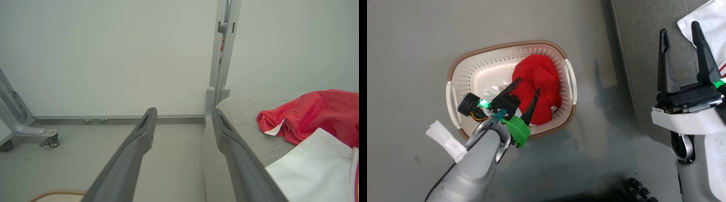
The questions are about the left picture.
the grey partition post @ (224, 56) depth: 56 cm
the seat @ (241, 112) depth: 30 cm
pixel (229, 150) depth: 8 cm
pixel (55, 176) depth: 52 cm
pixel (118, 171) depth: 6 cm
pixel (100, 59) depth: 57 cm
